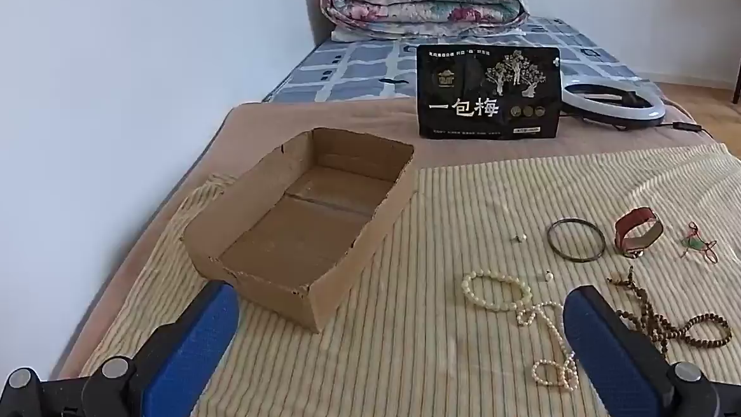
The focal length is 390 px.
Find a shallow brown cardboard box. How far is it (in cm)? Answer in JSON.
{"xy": [291, 233], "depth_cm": 44.7}
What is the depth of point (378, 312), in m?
0.357
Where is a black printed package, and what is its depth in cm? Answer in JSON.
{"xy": [496, 93], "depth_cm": 60.9}
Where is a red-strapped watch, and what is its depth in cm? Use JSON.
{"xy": [630, 245], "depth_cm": 38.7}
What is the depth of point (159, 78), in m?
0.527
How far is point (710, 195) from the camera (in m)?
0.446
